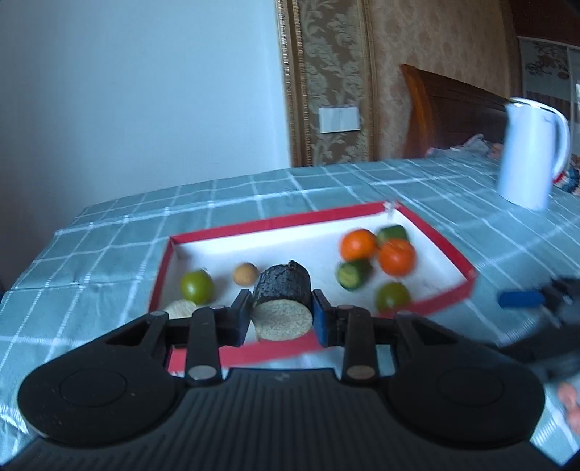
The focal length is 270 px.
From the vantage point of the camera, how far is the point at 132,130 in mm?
689

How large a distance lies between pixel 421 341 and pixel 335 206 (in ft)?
1.294

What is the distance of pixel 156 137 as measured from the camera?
732 millimetres

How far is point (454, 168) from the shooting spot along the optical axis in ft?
2.092

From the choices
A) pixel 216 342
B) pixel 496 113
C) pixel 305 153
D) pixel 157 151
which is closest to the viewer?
pixel 216 342

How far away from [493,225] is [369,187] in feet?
0.851

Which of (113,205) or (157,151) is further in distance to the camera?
(157,151)

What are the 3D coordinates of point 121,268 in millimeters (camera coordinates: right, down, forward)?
(-224, 55, 327)

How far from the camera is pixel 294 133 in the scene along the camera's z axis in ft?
2.752

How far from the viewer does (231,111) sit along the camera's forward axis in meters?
0.803

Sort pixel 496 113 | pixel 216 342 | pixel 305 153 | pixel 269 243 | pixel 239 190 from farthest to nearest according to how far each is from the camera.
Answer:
pixel 496 113, pixel 305 153, pixel 239 190, pixel 269 243, pixel 216 342

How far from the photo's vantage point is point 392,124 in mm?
1086

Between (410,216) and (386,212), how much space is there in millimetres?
43

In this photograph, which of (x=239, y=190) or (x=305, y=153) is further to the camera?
(x=305, y=153)

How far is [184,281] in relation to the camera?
250mm

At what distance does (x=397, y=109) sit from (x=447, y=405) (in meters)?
1.285

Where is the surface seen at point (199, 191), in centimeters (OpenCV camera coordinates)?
(-18.4, -8.5, 58.3)

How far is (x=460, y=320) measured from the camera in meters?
0.205

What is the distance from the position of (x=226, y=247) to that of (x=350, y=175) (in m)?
0.376

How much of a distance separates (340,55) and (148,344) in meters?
1.014

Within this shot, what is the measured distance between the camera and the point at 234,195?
53.7cm

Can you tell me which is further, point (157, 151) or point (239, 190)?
point (157, 151)

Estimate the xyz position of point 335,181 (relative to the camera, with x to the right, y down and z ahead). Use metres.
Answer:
(0.116, -0.103, 0.570)
